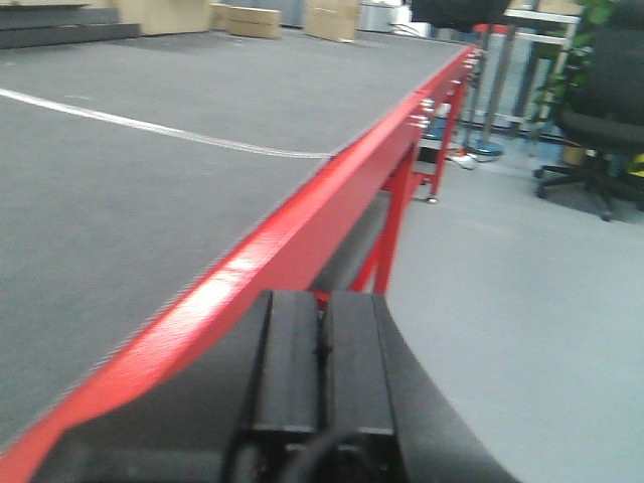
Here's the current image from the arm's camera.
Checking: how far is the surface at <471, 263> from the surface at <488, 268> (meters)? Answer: 0.071 meters
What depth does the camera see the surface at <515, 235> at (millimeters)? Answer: 2444 millimeters
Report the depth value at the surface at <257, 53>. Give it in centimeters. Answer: 160.5 centimeters
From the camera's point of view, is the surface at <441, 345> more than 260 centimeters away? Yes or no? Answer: no
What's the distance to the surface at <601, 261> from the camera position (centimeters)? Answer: 226.6 centimeters
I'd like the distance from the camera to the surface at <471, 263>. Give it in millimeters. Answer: 2140 millimeters
